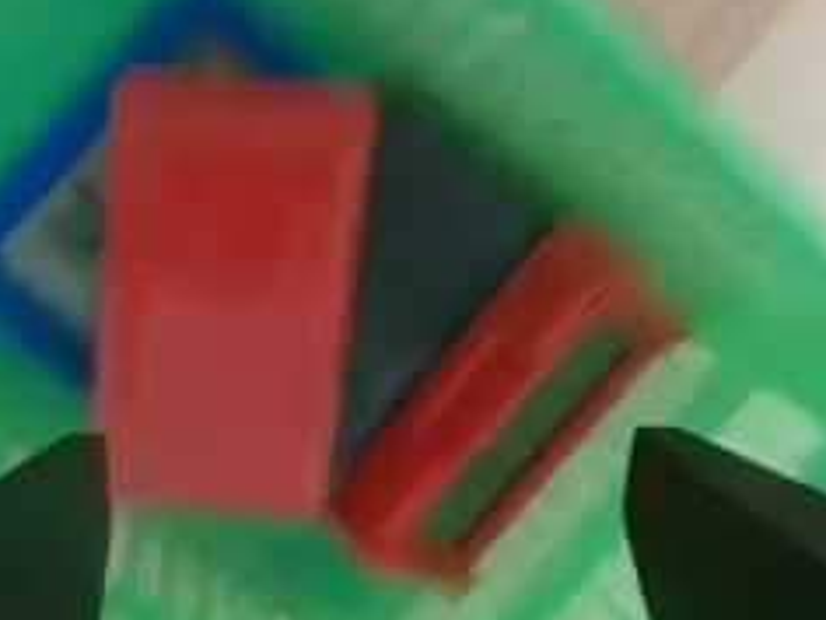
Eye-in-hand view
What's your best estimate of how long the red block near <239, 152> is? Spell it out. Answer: six centimetres
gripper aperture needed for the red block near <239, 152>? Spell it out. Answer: four centimetres
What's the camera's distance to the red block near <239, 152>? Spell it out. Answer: sixteen centimetres
